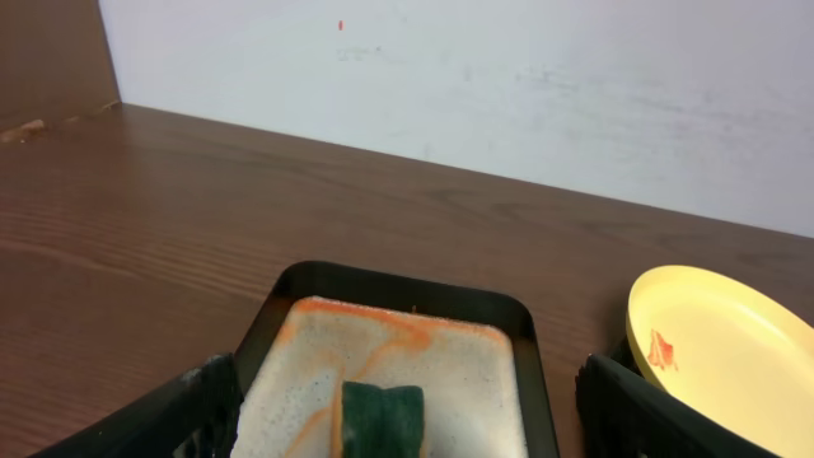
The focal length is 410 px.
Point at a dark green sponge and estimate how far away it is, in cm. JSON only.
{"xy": [383, 412], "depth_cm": 23.3}
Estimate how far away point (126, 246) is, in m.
0.369
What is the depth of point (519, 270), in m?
0.421
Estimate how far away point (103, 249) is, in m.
0.362
